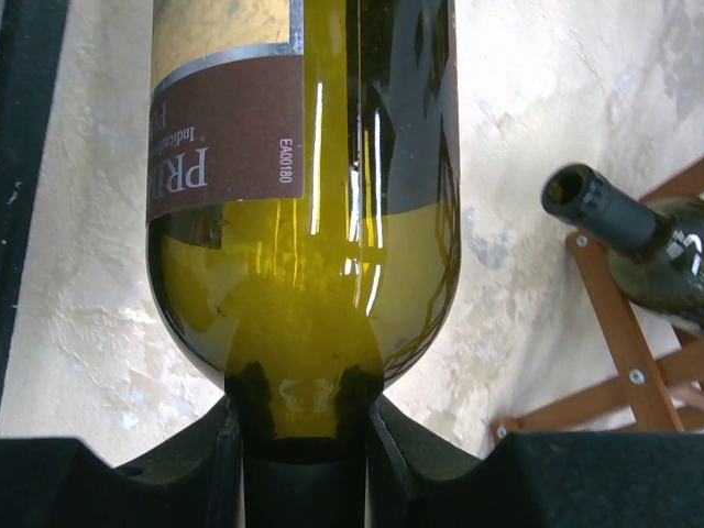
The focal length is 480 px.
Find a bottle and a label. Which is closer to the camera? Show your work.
Bottle: at (686, 252), depth ≈ 26.3 cm
Label: at (227, 48), depth ≈ 8.6 cm
Comparison: 8.6 < 26.3
Closer: label
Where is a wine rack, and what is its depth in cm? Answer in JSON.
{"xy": [651, 382], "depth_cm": 28.2}
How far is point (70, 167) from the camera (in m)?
0.22
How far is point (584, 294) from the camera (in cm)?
38.1
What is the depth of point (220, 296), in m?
0.09
